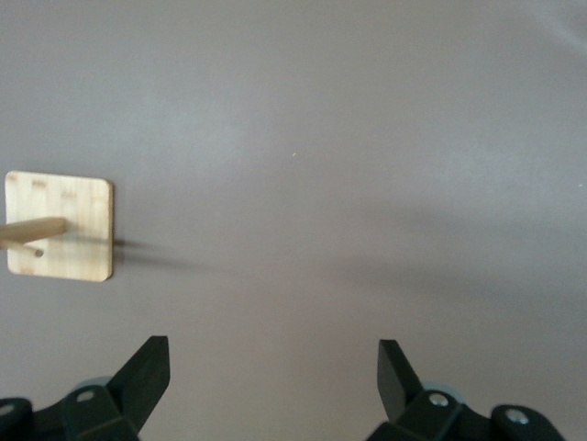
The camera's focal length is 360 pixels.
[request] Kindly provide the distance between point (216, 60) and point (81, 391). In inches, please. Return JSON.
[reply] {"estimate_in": 19.7}
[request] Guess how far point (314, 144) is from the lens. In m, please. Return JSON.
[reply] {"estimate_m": 0.528}
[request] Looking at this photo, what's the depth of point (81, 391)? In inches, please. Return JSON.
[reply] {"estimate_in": 4.2}
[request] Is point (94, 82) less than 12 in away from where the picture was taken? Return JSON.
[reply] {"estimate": false}
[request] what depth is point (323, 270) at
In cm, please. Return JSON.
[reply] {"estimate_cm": 55.7}
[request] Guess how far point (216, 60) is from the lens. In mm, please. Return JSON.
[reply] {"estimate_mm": 513}
